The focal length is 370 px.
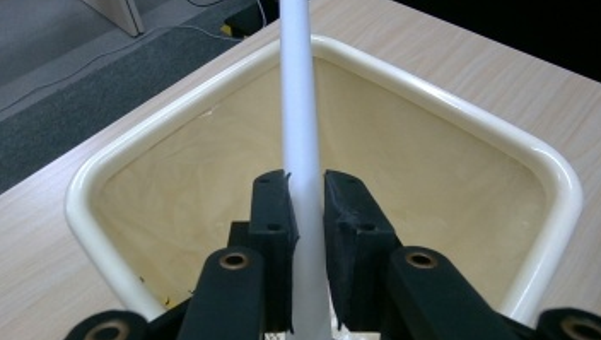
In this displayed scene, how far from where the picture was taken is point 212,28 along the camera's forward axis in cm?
158.0

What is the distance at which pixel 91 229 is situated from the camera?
0.126 metres

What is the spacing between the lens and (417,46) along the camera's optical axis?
17.23 inches

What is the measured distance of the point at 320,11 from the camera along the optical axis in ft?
1.595

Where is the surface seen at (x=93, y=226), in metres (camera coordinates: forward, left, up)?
(0.128, 0.075, -0.020)

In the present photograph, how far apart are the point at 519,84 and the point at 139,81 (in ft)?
4.309

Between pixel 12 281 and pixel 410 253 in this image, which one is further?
pixel 12 281

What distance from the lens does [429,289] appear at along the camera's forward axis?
0.064 metres

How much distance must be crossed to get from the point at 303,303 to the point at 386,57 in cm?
38.8

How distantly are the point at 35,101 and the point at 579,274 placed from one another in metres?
1.611

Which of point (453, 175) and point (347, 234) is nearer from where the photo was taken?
point (347, 234)

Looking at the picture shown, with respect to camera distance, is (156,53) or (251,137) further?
(156,53)

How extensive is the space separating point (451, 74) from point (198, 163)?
1.051ft

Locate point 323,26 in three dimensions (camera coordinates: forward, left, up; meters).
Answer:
(0.466, -0.028, 0.178)

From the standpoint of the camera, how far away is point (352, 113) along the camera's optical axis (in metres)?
0.219

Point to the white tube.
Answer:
[299,118]

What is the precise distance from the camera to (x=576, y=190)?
144mm

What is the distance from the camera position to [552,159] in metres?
0.153
